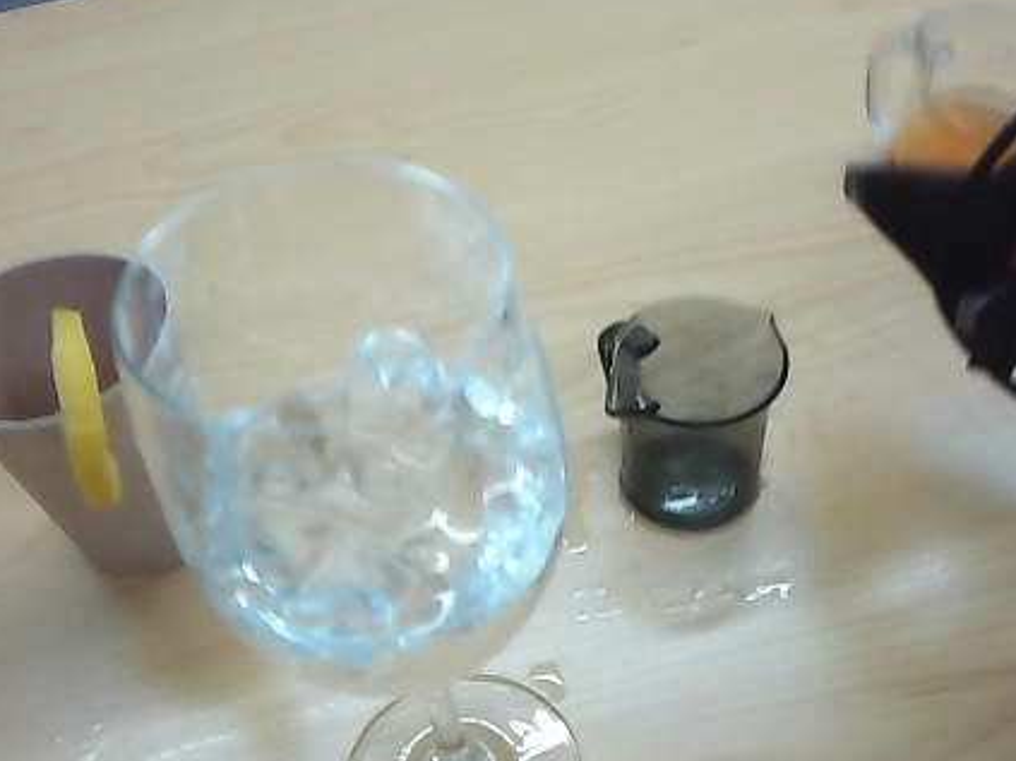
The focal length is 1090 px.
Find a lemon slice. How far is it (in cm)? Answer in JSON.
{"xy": [97, 474], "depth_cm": 29.3}
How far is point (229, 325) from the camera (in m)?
0.20
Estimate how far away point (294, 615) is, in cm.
20.0
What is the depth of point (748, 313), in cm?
36.4
